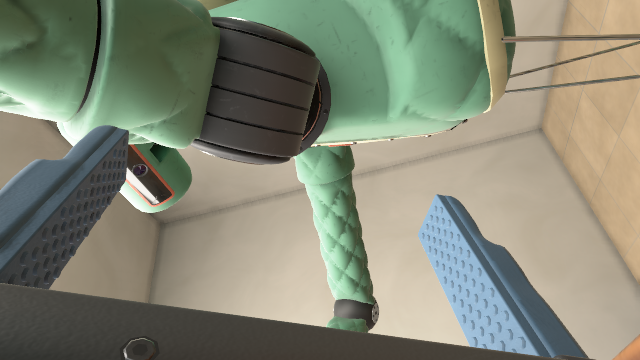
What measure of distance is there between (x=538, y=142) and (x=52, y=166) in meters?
2.65

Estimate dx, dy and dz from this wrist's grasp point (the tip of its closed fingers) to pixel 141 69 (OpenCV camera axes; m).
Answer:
(-0.113, -0.080, 0.139)

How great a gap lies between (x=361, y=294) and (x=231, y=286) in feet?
5.01

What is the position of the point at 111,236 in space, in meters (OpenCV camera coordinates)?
(-1.151, 0.312, 2.297)

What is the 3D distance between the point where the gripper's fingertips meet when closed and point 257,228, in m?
2.47

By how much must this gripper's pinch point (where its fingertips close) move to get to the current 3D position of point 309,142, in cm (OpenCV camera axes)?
(-0.1, -5.0, 37.2)

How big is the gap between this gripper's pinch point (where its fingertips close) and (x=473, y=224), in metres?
0.07

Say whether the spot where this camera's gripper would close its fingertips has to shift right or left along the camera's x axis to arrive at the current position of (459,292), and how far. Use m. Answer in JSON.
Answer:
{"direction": "right", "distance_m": 0.055}

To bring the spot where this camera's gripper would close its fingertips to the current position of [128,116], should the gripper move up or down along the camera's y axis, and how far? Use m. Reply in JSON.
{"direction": "up", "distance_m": 0.049}

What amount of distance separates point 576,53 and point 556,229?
83.9 centimetres

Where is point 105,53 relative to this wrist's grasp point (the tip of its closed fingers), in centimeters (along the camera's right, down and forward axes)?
(-13.1, -8.7, 12.5)

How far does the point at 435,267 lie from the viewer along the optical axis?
0.478ft

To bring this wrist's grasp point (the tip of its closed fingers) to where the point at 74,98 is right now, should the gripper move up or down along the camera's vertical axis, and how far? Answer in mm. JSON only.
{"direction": "up", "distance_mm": 59}

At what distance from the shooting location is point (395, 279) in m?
2.14

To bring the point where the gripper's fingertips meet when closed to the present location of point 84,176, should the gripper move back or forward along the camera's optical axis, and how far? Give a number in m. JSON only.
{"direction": "back", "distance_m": 0.044}

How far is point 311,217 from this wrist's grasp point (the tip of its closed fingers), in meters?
2.37

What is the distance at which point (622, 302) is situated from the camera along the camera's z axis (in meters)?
1.81

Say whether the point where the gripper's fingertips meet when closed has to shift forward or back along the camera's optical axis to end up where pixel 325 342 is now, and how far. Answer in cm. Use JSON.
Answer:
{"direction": "back", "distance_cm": 8.8}

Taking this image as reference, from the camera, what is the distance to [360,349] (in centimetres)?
6.4

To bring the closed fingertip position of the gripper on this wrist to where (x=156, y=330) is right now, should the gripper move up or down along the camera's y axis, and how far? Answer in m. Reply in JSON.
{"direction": "down", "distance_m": 0.018}
